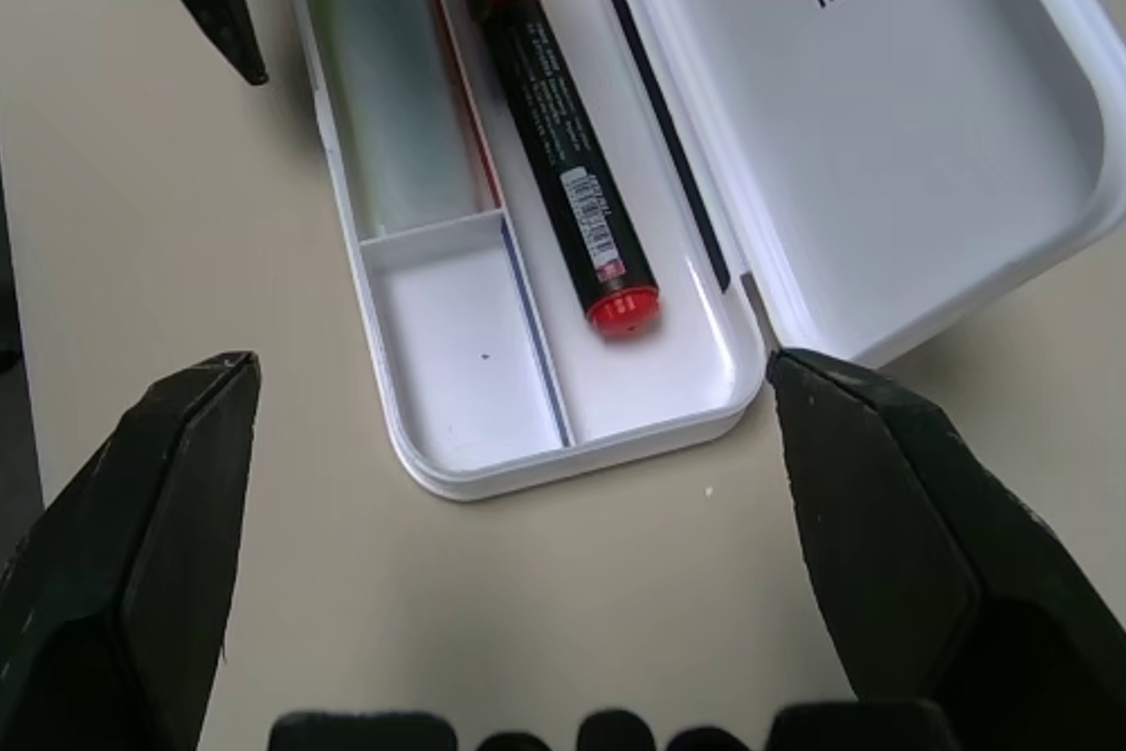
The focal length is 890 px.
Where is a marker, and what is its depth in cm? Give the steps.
Position in the image: (612, 277)
Endpoints: (525, 144), (586, 121)
Span in the image = sqrt((586 - 525)^2 + (144 - 121)^2) = 65 px
Physical span ≈ 1.6 cm
Distance from the camera = focal length * physical span / span in the image = 890 * 1.6 / 65 = 21.9 cm
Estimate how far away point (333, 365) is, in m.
0.216
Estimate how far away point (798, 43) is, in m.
0.192
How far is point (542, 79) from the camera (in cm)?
22.6
